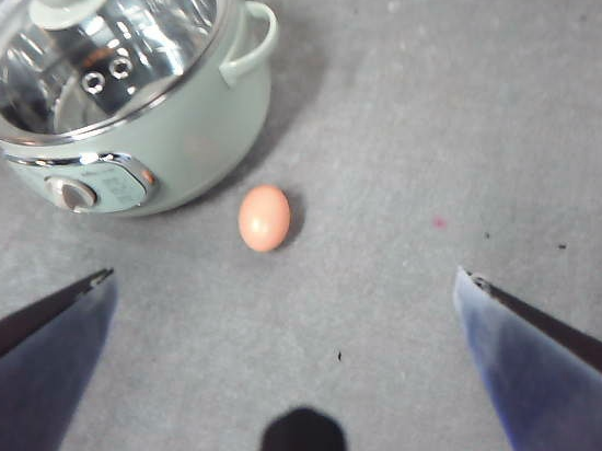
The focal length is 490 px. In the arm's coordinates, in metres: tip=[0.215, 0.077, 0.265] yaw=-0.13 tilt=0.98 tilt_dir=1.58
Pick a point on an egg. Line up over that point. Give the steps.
Egg: at (265, 212)
Going straight down, the gripper lands at: (366, 428)
Offset right in the image ~ -0.067 m
Offset up in the image ~ 0.152 m
Image right, in the arm's axes = (cos(yaw), sin(yaw)) = (cos(-0.13), sin(-0.13)) = (0.992, -0.130)
Image up, in the arm's axes = (-sin(yaw), cos(yaw)) = (0.130, 0.992)
Move = offset right * image right + offset up * image up = -0.067 * (0.992, -0.130) + 0.152 * (0.130, 0.992) = (-0.047, 0.159) m
Goal = tip + move = (0.215, 0.077) + (-0.047, 0.159) = (0.168, 0.236) m
Length of the move = sqrt((-0.047)**2 + 0.159**2) = 0.166 m
Lined up before moving (within 0.02 m)? 0.166 >= 0.02, so no
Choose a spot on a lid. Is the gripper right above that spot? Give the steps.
Lid: at (110, 19)
Going straight down, the gripper lands at: (366, 428)
Offset right in the image ~ -0.208 m
Offset up in the image ~ 0.334 m
Image right, in the arm's axes = (cos(yaw), sin(yaw)) = (cos(-0.13), sin(-0.13)) = (0.992, -0.130)
Image up, in the arm's axes = (-sin(yaw), cos(yaw)) = (0.130, 0.992)
Move = offset right * image right + offset up * image up = -0.208 * (0.992, -0.130) + 0.334 * (0.130, 0.992) = (-0.163, 0.358) m
Goal = tip + move = (0.215, 0.077) + (-0.163, 0.358) = (0.052, 0.435) m
Length of the move = sqrt((-0.163)**2 + 0.358**2) = 0.393 m
Lined up (within 0.02 m)? 0.393 >= 0.02, so no
